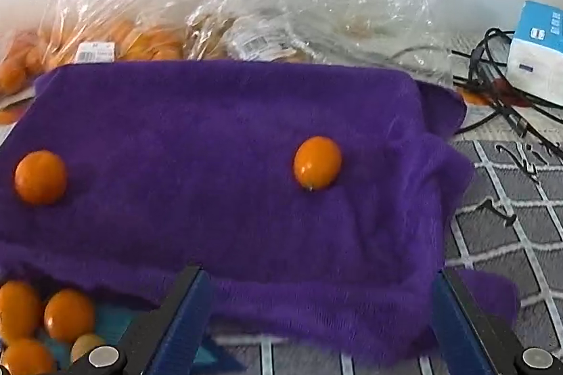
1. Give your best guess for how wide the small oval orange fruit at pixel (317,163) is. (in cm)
roughly 3.2 cm
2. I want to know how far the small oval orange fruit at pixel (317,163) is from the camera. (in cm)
roughly 27.5 cm
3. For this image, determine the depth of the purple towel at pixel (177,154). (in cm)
roughly 31.1 cm
